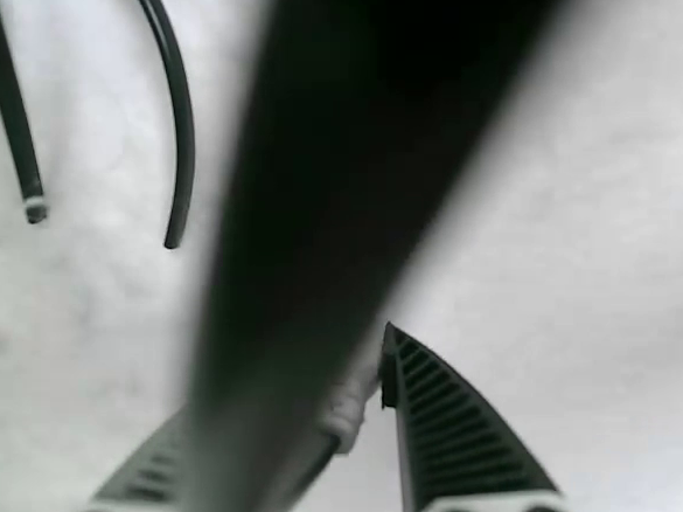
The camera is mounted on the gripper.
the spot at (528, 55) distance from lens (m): 0.111
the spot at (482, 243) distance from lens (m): 0.137
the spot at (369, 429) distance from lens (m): 0.165
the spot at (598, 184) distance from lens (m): 0.130
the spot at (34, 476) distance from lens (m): 0.182
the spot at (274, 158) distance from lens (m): 0.108
